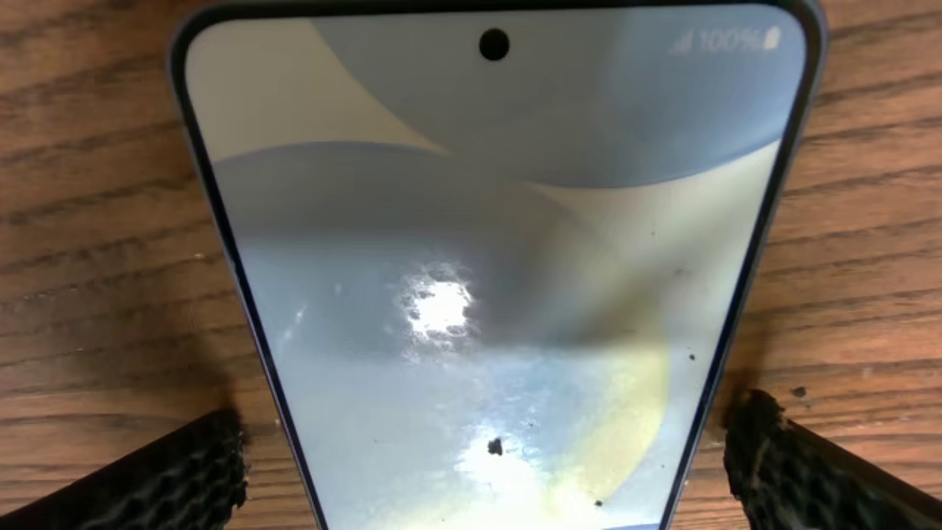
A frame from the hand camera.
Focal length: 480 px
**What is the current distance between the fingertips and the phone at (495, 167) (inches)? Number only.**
2

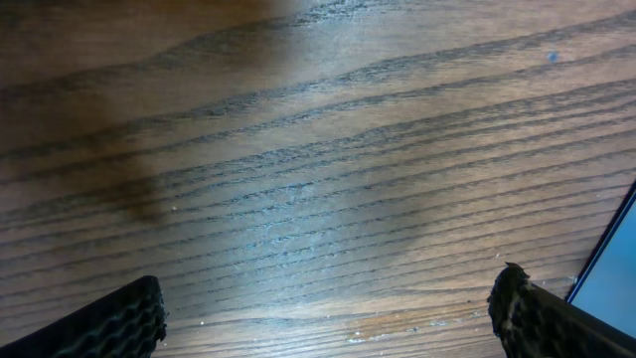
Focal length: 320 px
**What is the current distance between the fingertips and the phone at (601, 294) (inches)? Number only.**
7

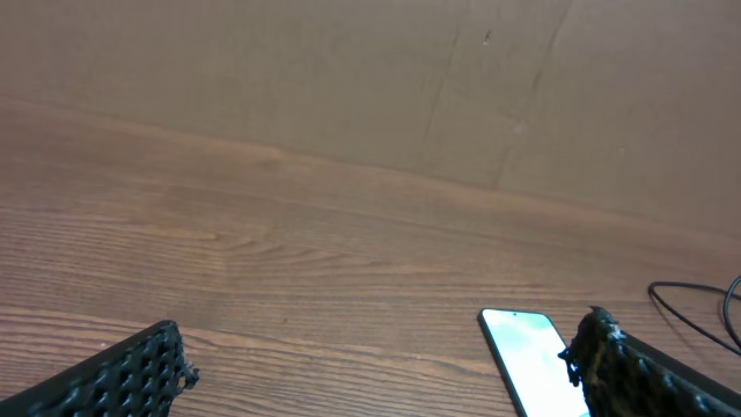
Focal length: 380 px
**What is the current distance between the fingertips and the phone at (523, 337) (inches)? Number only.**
12

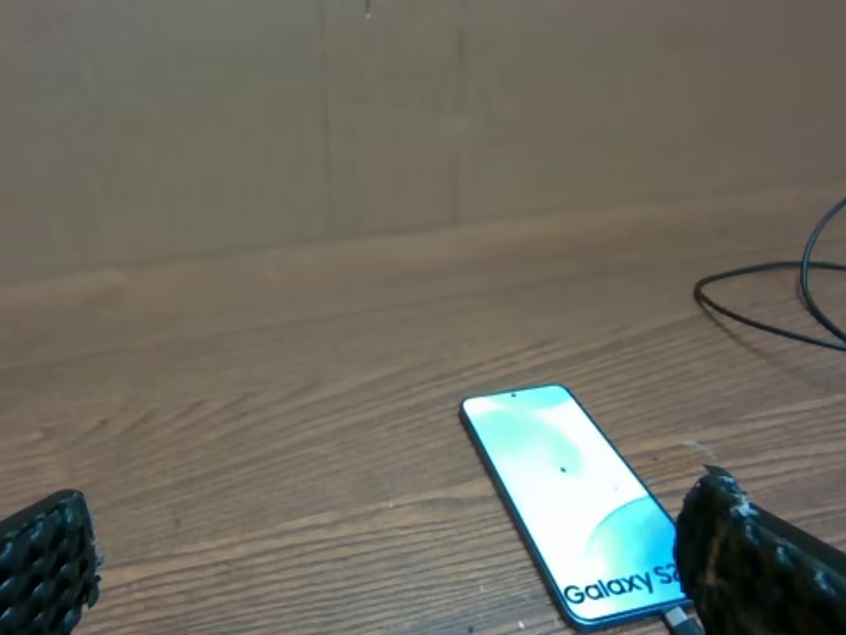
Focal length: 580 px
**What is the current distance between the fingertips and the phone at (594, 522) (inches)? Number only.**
9

